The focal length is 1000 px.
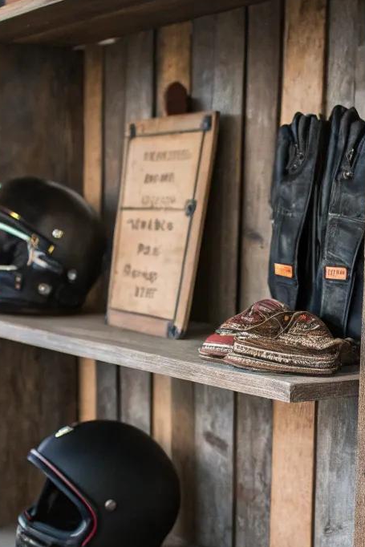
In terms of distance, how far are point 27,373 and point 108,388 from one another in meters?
0.20

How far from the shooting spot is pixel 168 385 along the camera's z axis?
7.21 ft

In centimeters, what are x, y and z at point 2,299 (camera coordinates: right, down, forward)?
(-39, 6, 221)

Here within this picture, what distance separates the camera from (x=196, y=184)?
1.94m

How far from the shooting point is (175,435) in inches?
86.0

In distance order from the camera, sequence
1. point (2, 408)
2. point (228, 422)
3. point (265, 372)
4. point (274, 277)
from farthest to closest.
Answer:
point (2, 408)
point (228, 422)
point (274, 277)
point (265, 372)

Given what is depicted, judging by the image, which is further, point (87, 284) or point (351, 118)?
point (87, 284)

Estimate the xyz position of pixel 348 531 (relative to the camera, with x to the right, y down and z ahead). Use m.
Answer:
(0.29, 0.45, 1.70)

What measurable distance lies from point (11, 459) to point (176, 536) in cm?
47

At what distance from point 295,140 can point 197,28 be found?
472 millimetres

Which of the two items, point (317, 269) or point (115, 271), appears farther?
point (115, 271)

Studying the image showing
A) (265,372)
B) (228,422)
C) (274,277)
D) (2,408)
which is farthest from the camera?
(2,408)

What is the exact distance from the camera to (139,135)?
2.15m

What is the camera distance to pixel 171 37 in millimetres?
2132

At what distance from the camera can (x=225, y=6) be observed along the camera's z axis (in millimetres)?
1919

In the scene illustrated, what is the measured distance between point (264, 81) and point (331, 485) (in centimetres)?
75

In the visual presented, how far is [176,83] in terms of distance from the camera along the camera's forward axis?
2.05m

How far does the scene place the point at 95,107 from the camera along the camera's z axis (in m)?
2.42

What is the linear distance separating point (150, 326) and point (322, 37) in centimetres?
63

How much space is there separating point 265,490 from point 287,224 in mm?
557

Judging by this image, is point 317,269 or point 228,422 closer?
point 317,269

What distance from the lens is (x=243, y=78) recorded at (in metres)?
1.93

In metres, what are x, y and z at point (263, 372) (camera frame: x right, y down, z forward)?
(0.11, 0.14, 1.40)
